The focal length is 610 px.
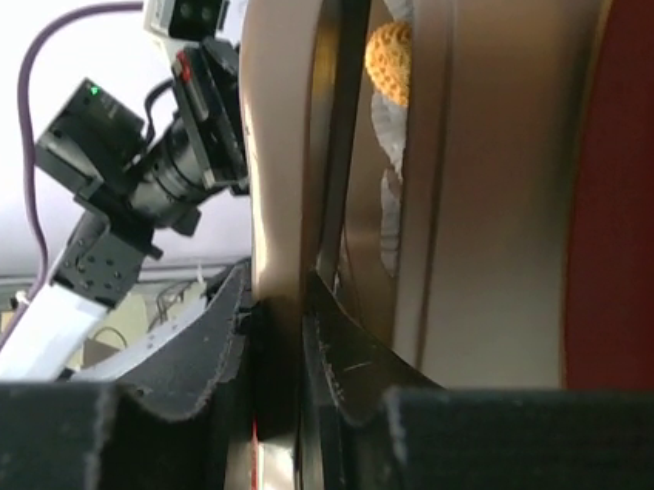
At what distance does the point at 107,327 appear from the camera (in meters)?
0.934

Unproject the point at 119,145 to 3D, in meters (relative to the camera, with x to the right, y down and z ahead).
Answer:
(-0.143, -0.069, 0.404)

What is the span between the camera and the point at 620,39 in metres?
0.109

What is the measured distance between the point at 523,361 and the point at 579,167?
0.216 ft

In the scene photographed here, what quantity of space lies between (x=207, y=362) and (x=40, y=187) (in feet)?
2.639

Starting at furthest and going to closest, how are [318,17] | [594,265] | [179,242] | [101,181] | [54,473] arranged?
[179,242] > [101,181] > [594,265] > [318,17] > [54,473]

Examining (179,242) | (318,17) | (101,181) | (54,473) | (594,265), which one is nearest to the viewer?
(54,473)

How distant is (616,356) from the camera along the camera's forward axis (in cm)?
13.2

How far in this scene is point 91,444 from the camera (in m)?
0.035

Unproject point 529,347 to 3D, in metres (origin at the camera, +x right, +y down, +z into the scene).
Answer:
(0.054, 0.027, 0.166)

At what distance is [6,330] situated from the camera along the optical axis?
526 millimetres

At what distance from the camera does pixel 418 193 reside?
0.453 ft

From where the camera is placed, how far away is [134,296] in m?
0.925

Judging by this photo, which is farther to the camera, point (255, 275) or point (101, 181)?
point (101, 181)

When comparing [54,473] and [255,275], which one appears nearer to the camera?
[54,473]

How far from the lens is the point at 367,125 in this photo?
32.2 centimetres

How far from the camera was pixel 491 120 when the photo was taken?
128 mm

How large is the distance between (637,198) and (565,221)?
0.023 metres

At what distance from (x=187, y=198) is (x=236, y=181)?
0.064 meters

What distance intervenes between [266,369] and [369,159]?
9.02 inches

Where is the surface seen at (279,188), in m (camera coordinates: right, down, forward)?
(-0.008, -0.010, 0.106)

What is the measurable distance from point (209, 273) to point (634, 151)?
84.1 cm

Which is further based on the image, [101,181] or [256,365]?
[101,181]
